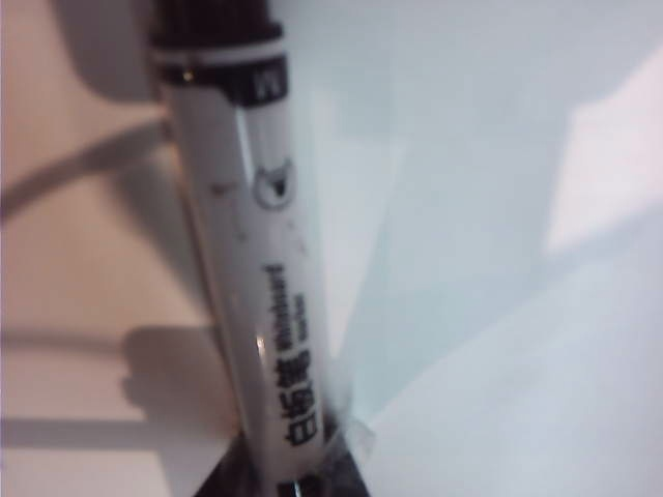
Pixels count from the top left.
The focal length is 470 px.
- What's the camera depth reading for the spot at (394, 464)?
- 4.4 inches
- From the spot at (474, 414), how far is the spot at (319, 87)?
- 3.0 inches
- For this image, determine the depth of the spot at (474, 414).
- 4.1 inches
